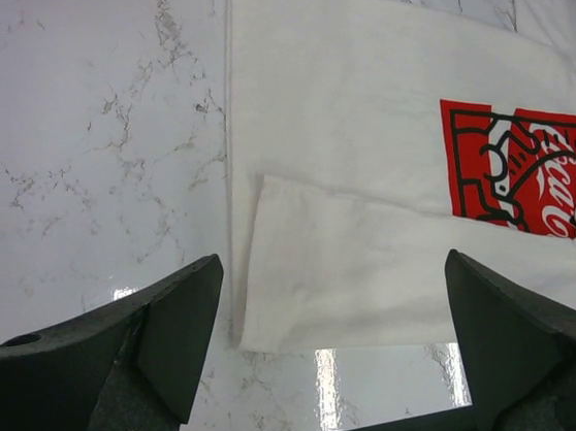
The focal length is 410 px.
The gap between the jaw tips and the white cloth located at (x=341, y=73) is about 30 cm.
